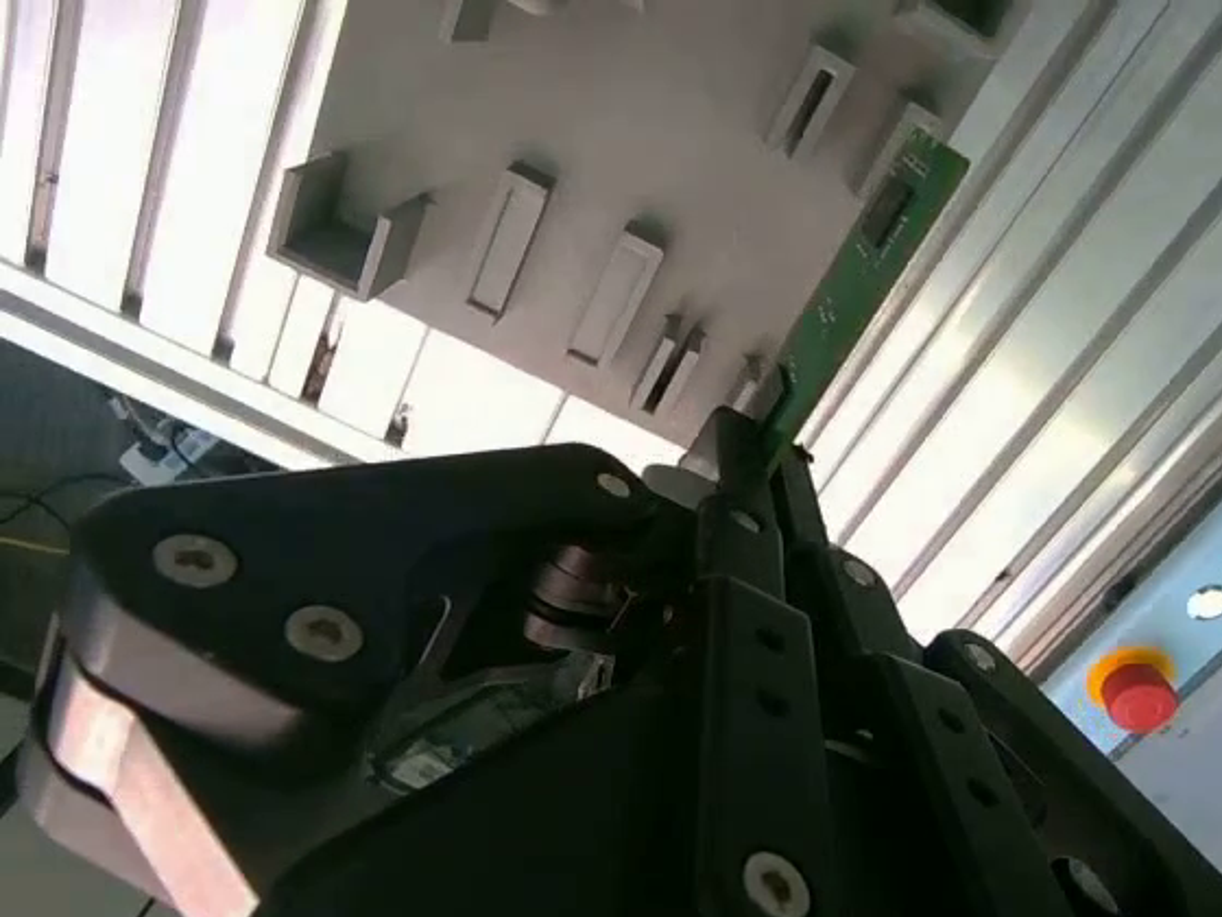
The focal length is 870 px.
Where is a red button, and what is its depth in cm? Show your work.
Position in the image: (1137, 693)
Endpoints: (1124, 667), (1155, 730)
Size in pixels = sqrt((1155 - 1124)^2 + (730 - 667)^2) = 70 px
Actual size: about 3.0 cm
Depth = focal length * actual size / size in pixels = 870 * 3.0 / 70 = 37.3 cm
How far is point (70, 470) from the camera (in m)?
1.320
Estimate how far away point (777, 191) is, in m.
0.316
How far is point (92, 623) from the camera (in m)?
0.069
